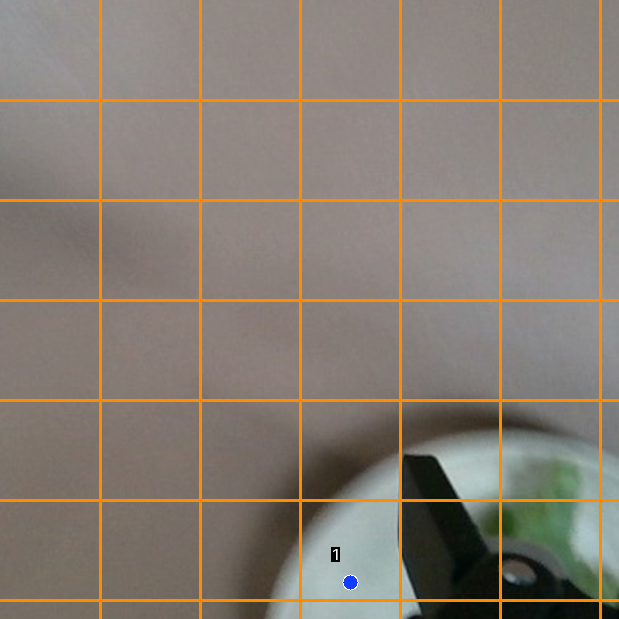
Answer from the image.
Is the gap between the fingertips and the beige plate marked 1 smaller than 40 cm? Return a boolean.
true
